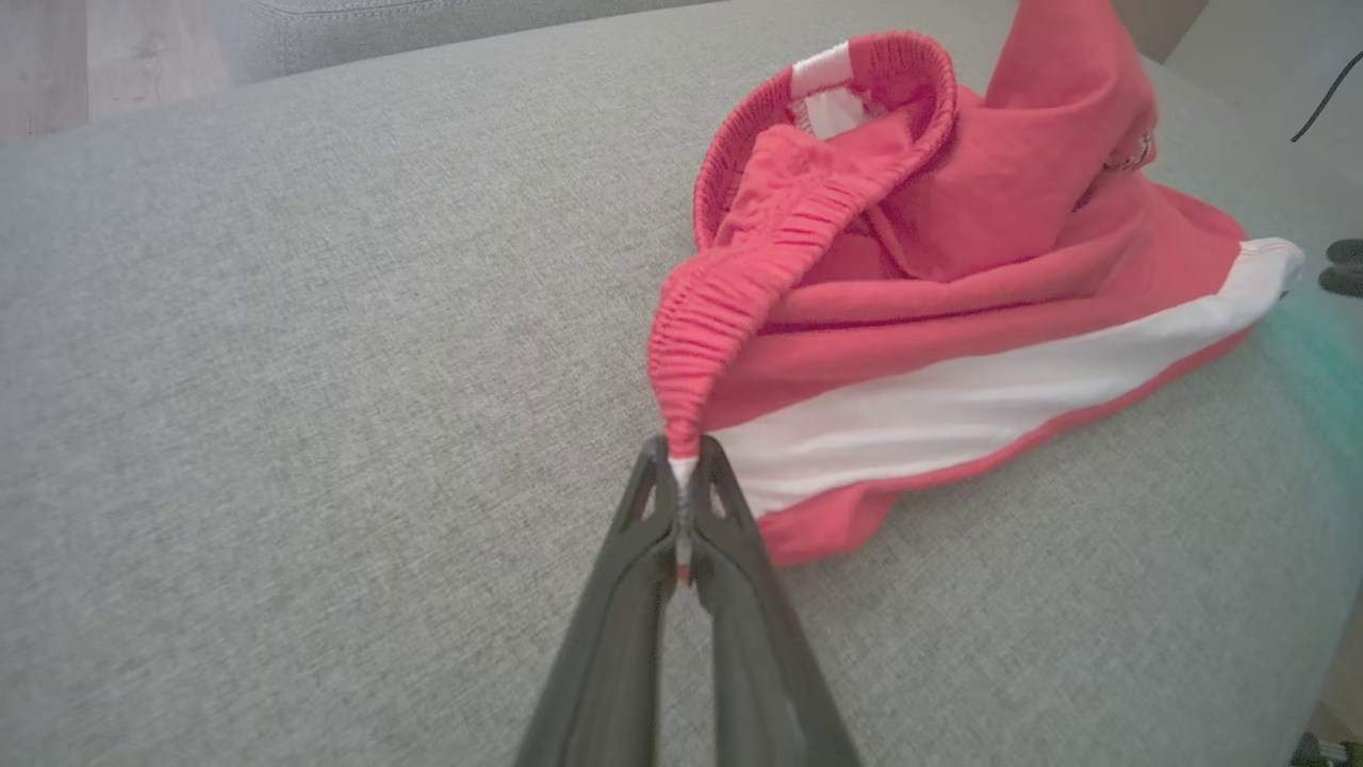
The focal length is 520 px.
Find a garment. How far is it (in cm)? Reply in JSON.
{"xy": [953, 286], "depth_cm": 12.8}
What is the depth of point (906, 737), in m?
0.118
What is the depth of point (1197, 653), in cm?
14.3
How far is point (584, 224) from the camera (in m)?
0.185
